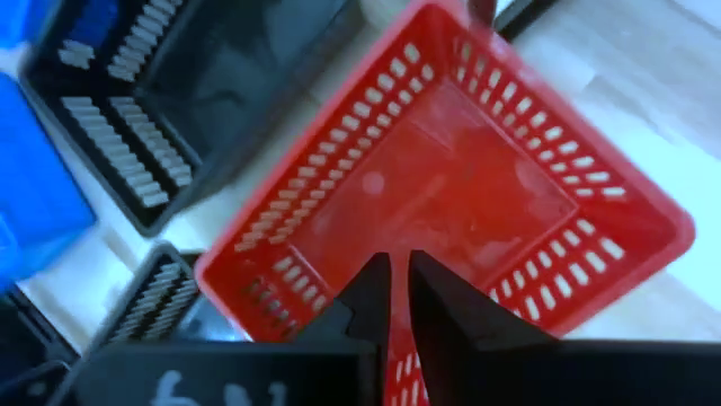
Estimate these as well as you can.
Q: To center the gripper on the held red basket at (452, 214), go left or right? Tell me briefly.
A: Right!
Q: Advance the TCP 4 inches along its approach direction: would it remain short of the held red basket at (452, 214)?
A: No
